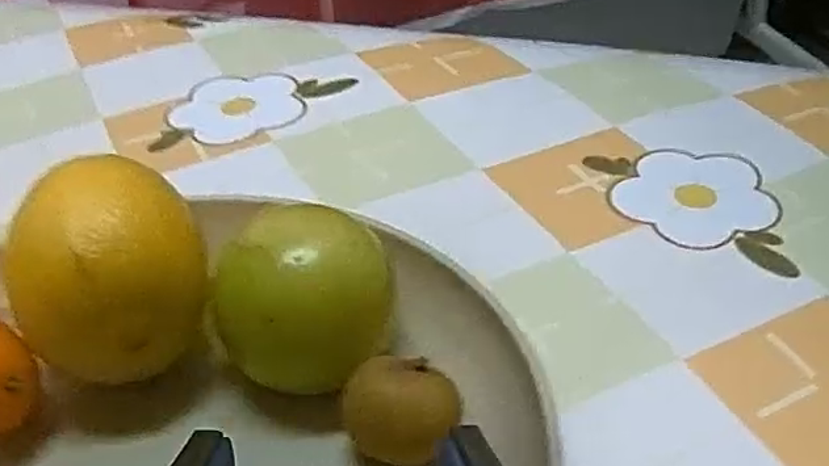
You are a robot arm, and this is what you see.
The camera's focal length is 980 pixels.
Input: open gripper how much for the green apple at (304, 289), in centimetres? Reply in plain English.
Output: Side to side, the width of the green apple at (304, 289) is about 4.5 centimetres.
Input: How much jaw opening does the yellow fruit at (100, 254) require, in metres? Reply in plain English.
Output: The real width of the yellow fruit at (100, 254) is roughly 0.052 metres.
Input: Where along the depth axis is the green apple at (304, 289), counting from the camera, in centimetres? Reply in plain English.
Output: From the lens, the green apple at (304, 289) is about 23.0 centimetres away.
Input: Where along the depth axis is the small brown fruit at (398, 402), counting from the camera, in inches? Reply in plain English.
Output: In this image, the depth of the small brown fruit at (398, 402) is roughly 8.5 inches.
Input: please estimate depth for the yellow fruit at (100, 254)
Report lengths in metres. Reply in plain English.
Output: Looking through the camera, the yellow fruit at (100, 254) is about 0.234 metres away.
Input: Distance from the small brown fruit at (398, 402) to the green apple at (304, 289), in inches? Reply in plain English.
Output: Measured point to point, the green apple at (304, 289) and the small brown fruit at (398, 402) are 1.4 inches apart.
